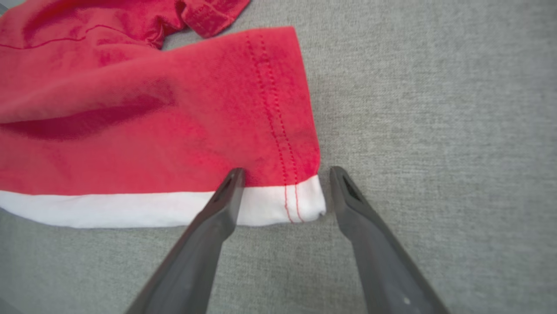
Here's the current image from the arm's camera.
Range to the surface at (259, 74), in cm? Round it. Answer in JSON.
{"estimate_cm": 9}
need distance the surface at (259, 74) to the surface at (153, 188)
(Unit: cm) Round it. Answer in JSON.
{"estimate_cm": 10}
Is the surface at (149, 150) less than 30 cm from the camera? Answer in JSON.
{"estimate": true}
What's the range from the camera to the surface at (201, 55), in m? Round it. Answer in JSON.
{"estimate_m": 0.09}
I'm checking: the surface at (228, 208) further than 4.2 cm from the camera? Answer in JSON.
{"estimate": true}
